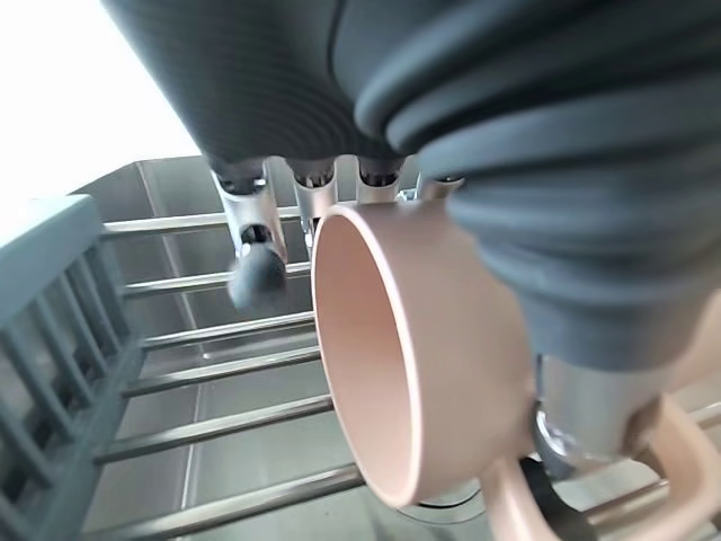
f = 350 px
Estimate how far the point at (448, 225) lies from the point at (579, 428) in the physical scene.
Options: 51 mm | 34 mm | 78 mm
51 mm
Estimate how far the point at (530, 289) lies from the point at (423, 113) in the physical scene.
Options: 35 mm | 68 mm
35 mm
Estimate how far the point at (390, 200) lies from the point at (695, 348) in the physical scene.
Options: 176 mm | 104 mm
104 mm
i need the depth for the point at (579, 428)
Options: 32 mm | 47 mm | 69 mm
69 mm
